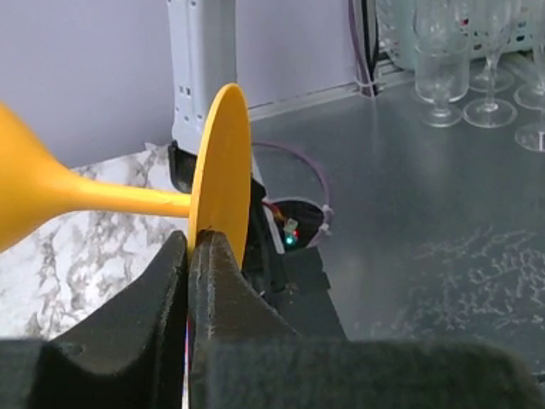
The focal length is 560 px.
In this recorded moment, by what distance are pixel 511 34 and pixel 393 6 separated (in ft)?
0.553

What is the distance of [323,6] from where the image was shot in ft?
2.739

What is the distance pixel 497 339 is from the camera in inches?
20.89

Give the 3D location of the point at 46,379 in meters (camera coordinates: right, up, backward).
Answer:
(-0.013, -0.010, -0.032)

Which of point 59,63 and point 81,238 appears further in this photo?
point 59,63

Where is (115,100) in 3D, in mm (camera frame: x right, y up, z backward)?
(-249, 165, -859)

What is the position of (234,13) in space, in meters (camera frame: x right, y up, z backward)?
(-0.035, 0.175, -0.501)

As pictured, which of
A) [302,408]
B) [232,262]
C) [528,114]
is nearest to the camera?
[302,408]

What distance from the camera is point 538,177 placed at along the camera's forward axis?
0.688m

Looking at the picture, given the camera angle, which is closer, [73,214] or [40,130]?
[73,214]

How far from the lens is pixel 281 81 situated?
899mm

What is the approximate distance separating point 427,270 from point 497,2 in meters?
0.386

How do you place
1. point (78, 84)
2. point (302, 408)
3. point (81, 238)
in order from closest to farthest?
point (302, 408)
point (81, 238)
point (78, 84)

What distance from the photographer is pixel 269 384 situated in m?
0.033

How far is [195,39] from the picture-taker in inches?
19.38

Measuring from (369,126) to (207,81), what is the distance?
367 millimetres

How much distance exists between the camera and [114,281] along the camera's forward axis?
65.6 cm

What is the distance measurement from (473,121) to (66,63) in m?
0.594

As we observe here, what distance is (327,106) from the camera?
88.2 centimetres

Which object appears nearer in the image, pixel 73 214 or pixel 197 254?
pixel 197 254

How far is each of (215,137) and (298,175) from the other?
0.612 m

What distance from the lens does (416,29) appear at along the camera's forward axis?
77.8cm

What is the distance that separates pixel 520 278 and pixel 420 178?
184 millimetres
